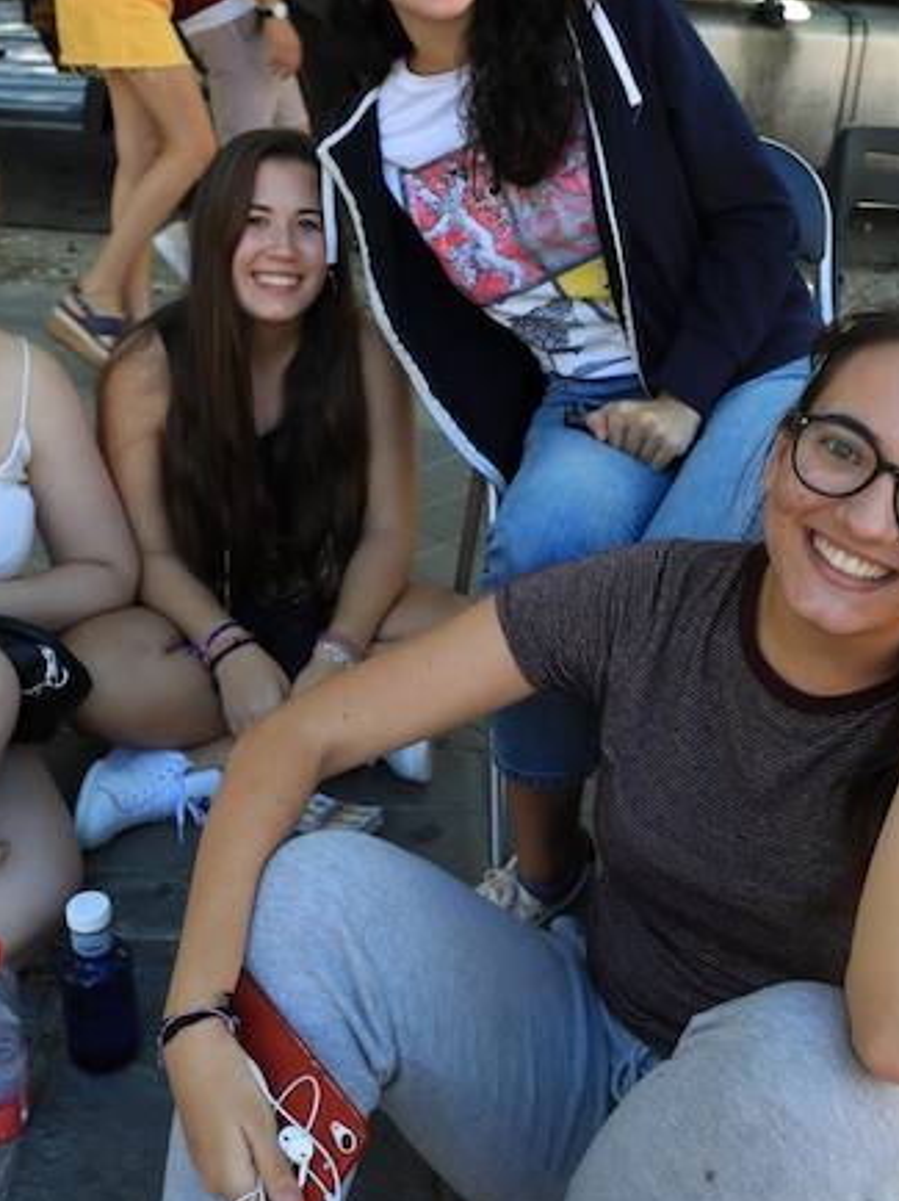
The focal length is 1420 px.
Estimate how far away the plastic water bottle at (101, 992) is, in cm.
191.7
